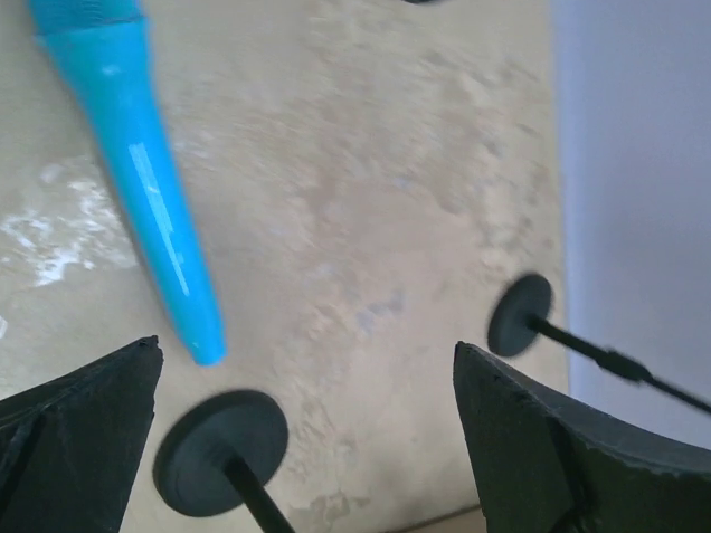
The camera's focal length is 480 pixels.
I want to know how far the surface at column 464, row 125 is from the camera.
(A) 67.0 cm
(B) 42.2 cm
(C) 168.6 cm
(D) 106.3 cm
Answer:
(B) 42.2 cm
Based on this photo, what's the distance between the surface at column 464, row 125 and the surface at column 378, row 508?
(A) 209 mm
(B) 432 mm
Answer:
(B) 432 mm
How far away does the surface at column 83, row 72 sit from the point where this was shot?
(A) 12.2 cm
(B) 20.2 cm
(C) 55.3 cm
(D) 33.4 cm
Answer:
(B) 20.2 cm
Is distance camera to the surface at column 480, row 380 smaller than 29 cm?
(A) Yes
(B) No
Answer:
(A) Yes
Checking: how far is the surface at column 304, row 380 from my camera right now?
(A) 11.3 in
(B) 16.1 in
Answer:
(B) 16.1 in
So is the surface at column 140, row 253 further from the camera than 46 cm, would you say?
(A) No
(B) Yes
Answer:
(A) No
